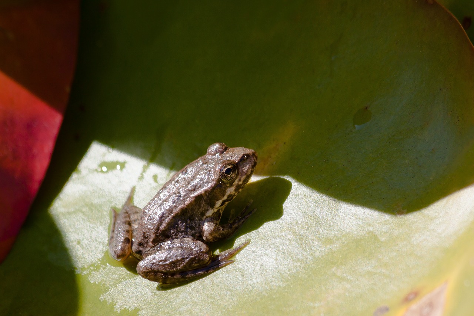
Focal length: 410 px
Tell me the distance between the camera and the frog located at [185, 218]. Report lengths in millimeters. 96 mm
